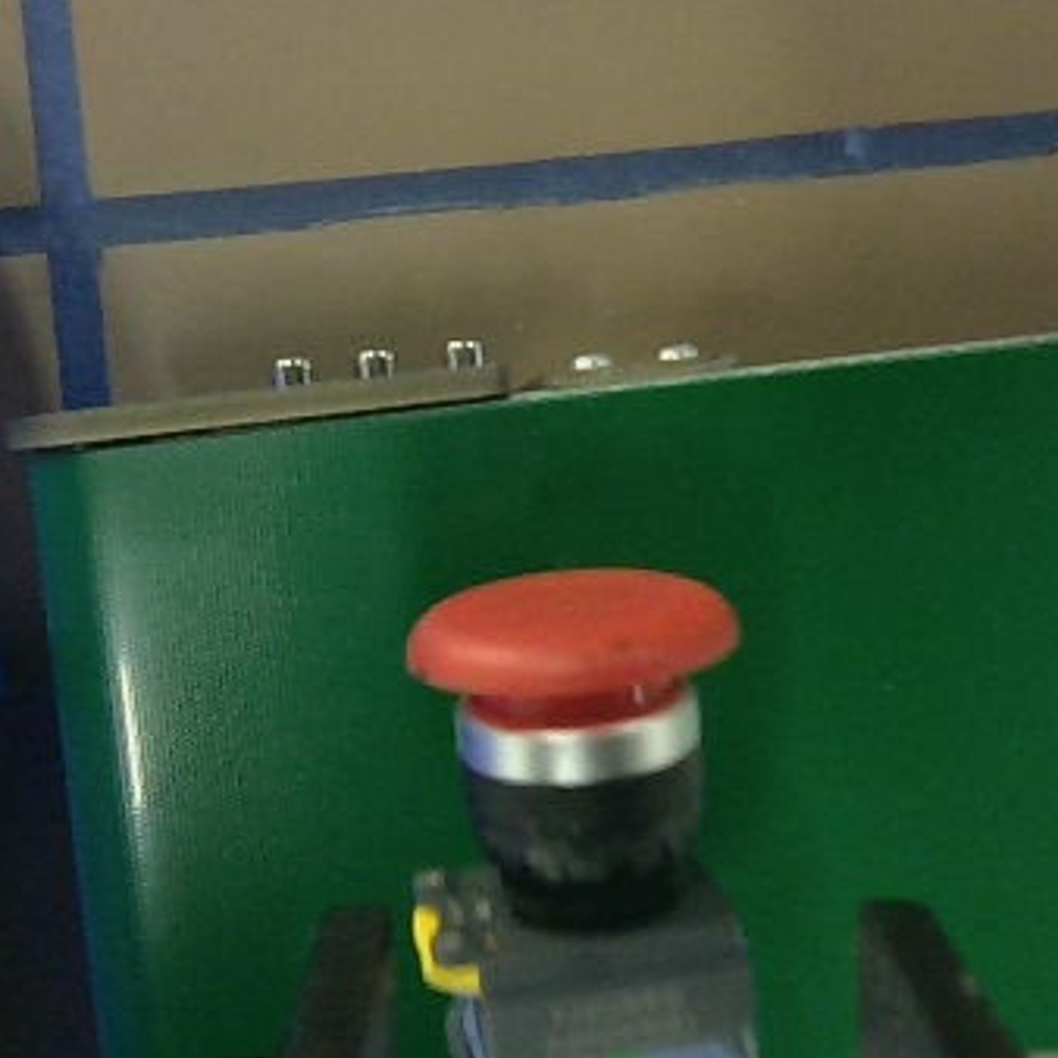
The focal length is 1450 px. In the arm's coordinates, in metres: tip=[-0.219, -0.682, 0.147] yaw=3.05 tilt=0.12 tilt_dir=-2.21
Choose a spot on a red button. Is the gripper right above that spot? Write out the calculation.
Red button: pixel (564, 633)
Going straight down, the gripper lands at: (601, 940)
Gap right in the picture ≈ -0.003 m
Gap up in the picture ≈ 0.036 m
Picture right, in the arm's axes = (cos(yaw), sin(yaw)) = (cos(3.05), sin(3.05)) = (-0.996, 0.091)
Picture up, in the arm's axes = (-sin(yaw), cos(yaw)) = (-0.091, -0.996)
Move = gap right * picture right + gap up * picture up = -0.003 * (-0.996, 0.091) + 0.036 * (-0.091, -0.996) = (0.000, -0.036) m
Target = tip + move = (-0.219, -0.682) + (0.000, -0.036) = (-0.219, -0.718) m
Distance to move = sqrt(0.000^2 + (-0.036)^2) = 0.036 m
Lined up (within 0.02 m)? 0.036 >= 0.02, so no
